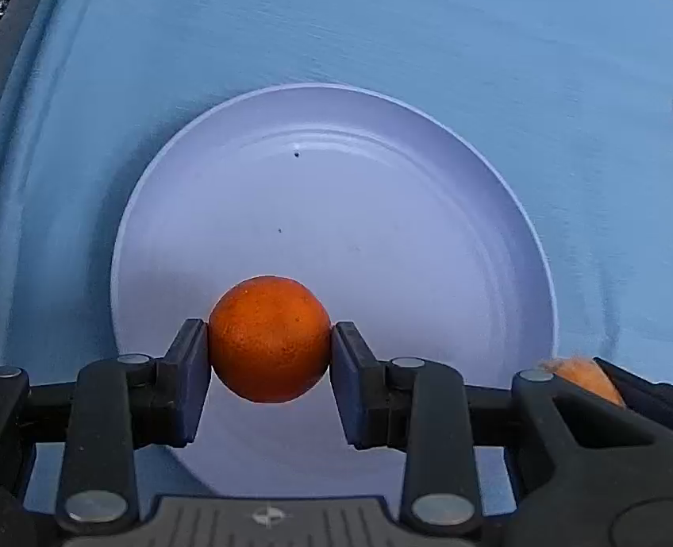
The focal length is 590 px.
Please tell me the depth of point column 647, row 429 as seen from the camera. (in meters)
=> In camera coordinates, point column 647, row 429 has a depth of 0.080 meters.
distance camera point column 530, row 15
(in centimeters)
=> The distance between the lens and point column 530, row 15 is 38.2 centimeters.
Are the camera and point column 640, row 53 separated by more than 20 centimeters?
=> Yes
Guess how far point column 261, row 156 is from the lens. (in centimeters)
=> From where the picture was taken, point column 261, row 156 is about 26.4 centimeters away.
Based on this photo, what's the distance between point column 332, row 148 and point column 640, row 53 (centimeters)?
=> A straight line from point column 332, row 148 to point column 640, row 53 would be 31.4 centimeters long.
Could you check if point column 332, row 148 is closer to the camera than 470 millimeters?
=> Yes
